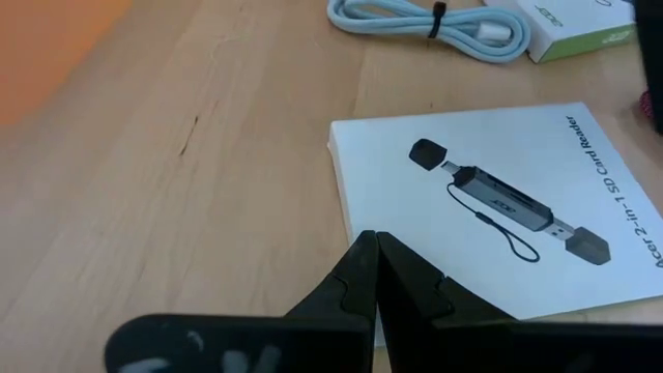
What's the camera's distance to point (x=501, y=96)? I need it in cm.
Approximately 16.0cm
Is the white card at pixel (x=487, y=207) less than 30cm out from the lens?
Yes
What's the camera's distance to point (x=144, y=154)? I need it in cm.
Approximately 12.7cm
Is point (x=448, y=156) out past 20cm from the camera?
No
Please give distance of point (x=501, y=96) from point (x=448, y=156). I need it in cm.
Approximately 5.9cm
